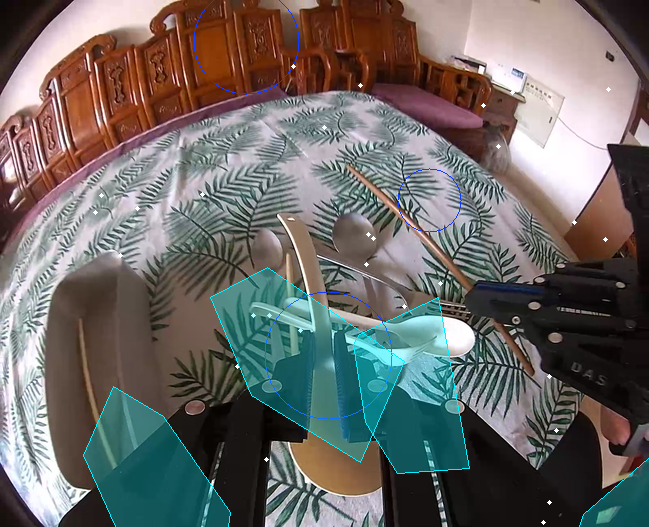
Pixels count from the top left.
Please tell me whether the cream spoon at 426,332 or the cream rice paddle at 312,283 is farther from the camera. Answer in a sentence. Of the cream spoon at 426,332 and the cream rice paddle at 312,283, the one sitting further away is the cream spoon.
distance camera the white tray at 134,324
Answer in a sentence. From the viewpoint of this photo, the white tray at 134,324 is 159 mm away.
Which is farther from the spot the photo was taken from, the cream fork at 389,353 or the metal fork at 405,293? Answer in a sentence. Ranking the cream fork at 389,353 and the metal fork at 405,293 by depth, the farther comes out as the metal fork.
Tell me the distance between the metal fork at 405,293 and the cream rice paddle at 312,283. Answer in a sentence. A string stretched from the metal fork at 405,293 to the cream rice paddle at 312,283 would measure 115 mm.
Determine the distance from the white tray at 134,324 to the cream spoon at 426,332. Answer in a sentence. The direct distance between the white tray at 134,324 and the cream spoon at 426,332 works out to 238 mm.
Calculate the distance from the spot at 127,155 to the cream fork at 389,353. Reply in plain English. Straight-line distance, the spot at 127,155 to the cream fork at 389,353: 664 mm.
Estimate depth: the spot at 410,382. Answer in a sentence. In this image, the depth of the spot at 410,382 is roughly 171 mm.
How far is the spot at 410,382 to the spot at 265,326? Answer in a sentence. The spot at 410,382 and the spot at 265,326 sit about 123 mm from each other.
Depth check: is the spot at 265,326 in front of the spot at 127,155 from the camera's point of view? Yes.
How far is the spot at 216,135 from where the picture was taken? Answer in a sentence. The range from the camera to the spot at 216,135 is 404 mm.
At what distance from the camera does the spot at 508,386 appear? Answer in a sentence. The camera sees the spot at 508,386 at a depth of 161 mm.
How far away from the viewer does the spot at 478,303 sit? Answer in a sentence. The picture puts the spot at 478,303 at a depth of 134 mm.
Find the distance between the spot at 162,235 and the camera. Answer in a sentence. The range from the camera to the spot at 162,235 is 254 mm.
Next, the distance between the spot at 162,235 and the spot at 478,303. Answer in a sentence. Measured in 3D, the distance from the spot at 162,235 to the spot at 478,303 is 323 mm.
